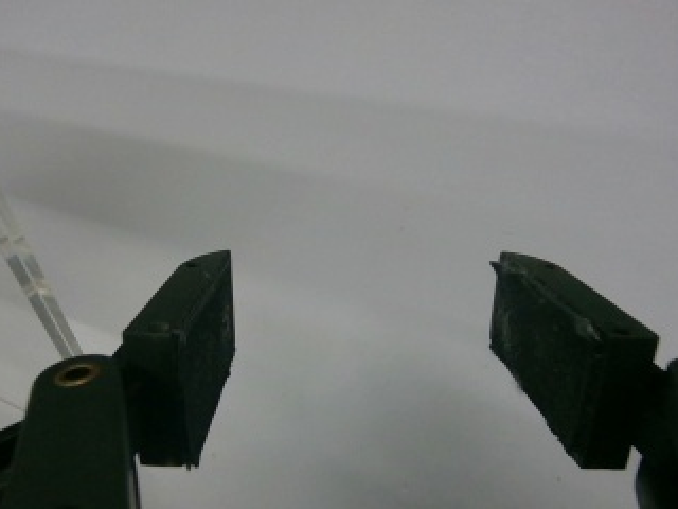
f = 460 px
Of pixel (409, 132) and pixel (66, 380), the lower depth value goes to pixel (66, 380).
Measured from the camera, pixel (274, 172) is 242 millimeters away.
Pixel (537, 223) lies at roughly 209 millimeters from the camera.
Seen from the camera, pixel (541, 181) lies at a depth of 227 millimeters.
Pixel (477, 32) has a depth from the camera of 321 millimeters.
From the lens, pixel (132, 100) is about 301 millimeters away.
